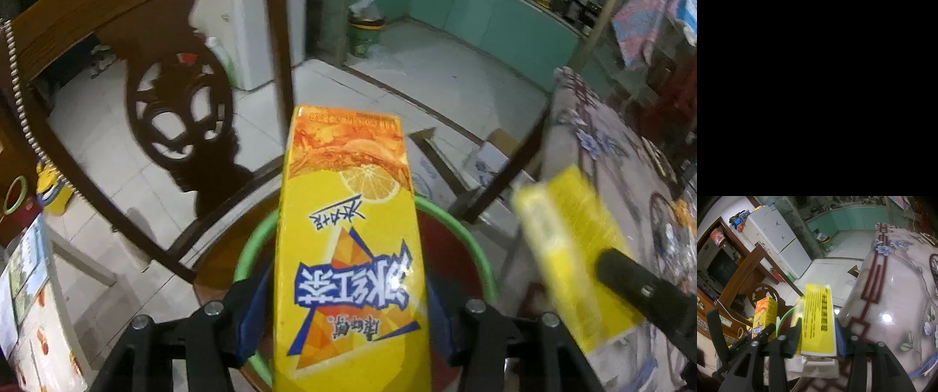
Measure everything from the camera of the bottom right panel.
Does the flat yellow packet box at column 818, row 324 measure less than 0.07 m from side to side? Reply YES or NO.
YES

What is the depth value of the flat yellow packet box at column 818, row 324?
It's 0.102 m away.

